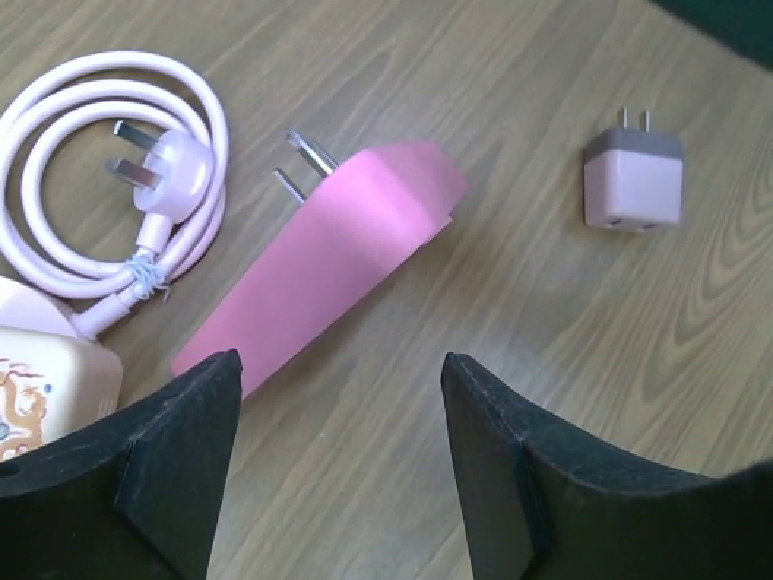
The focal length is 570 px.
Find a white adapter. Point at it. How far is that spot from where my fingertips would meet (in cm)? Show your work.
Where the fingertips would meet: at (340, 362), depth ≈ 14.9 cm
White adapter: at (633, 167), depth ≈ 26.9 cm
Ahead = object depth - fingertip depth = 26.9 - 14.9 = 12.0 cm
Right of the fingertips ≈ 13.4 cm
Down from the fingertips ≈ -7.9 cm
Distance = √(ahead² + right² + down²) = √(12.0² + 13.4² + (-7.9)²) = 19.6 cm
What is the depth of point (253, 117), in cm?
26.9
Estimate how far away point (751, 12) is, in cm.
12.3
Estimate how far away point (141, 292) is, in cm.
23.1
